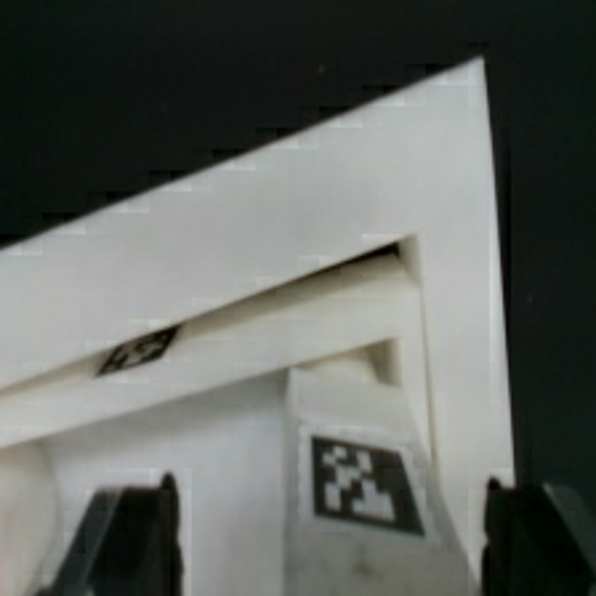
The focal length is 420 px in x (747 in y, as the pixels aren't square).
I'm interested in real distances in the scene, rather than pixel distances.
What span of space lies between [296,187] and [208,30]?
44 millimetres

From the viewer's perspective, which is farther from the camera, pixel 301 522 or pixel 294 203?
pixel 294 203

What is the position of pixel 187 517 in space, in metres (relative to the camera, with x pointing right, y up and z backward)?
(-0.042, -0.046, -0.154)

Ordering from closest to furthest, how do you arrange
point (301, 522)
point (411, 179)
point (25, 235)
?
point (301, 522)
point (411, 179)
point (25, 235)

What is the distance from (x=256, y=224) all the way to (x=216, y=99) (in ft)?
0.109

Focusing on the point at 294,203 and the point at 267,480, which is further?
the point at 267,480

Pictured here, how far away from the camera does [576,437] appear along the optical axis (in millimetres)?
151

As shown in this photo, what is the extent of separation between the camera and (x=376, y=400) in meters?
0.117

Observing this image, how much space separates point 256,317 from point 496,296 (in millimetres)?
69

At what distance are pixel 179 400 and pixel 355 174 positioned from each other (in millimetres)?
77

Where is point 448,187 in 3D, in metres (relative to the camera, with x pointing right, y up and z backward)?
(0.040, 0.016, -0.116)

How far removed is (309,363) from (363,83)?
0.054 m

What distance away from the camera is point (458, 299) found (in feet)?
0.394

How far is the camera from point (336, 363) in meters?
0.126

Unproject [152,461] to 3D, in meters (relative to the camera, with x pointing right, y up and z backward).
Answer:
(-0.053, -0.034, -0.150)

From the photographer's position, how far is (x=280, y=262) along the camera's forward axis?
0.390 feet

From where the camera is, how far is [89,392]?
12.5 centimetres

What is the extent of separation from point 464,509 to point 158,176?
0.372ft

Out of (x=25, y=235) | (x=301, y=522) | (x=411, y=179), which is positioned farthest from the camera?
(x=25, y=235)

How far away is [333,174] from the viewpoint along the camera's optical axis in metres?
0.116

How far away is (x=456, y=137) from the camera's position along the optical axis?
11.5cm

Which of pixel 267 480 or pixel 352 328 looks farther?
pixel 267 480

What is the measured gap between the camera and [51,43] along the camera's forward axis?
133 mm
